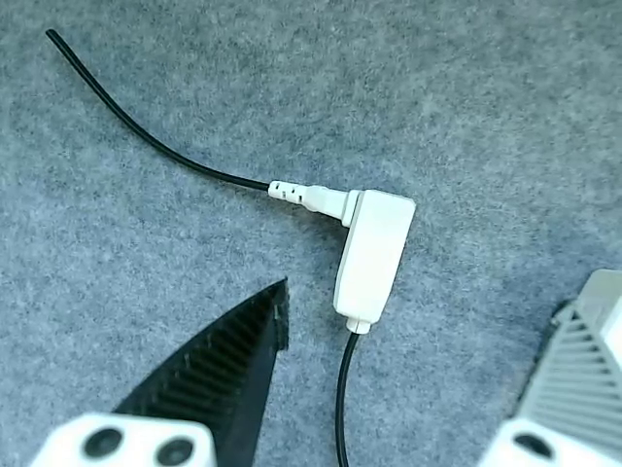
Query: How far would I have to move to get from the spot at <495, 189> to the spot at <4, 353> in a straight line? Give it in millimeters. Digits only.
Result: 251
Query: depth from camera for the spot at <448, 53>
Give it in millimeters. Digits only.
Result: 177
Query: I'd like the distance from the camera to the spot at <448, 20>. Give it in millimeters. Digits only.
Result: 176
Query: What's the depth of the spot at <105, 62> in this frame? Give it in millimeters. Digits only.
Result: 205
